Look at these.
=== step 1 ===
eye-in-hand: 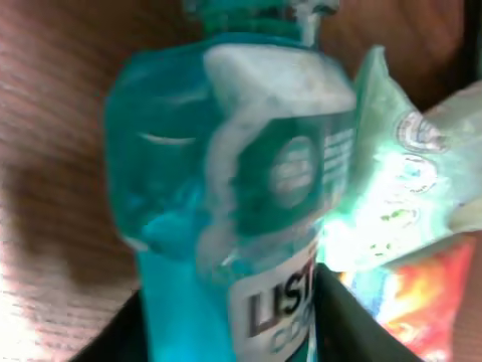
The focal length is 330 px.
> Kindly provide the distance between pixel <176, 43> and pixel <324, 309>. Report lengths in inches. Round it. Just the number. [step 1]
3
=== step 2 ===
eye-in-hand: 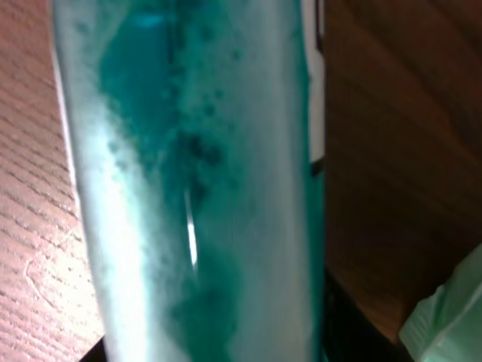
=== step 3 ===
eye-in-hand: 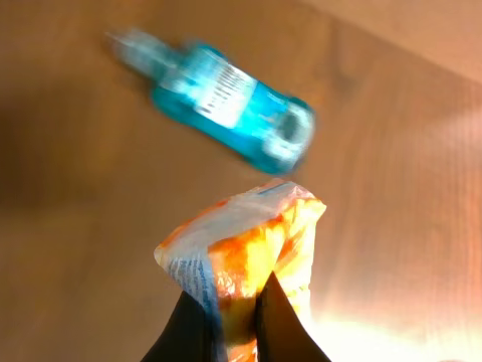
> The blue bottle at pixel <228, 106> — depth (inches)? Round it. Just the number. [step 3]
11
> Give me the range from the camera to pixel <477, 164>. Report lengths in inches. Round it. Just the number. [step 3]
17
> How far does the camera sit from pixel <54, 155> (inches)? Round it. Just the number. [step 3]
10
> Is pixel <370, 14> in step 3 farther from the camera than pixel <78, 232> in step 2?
yes
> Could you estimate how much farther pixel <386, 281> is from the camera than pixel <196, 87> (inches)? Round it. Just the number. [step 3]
3
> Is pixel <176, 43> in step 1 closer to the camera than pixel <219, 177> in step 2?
no
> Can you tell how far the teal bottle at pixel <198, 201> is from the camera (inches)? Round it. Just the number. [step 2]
2
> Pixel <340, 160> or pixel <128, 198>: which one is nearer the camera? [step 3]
pixel <128, 198>
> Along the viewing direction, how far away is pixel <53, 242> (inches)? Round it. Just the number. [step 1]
3
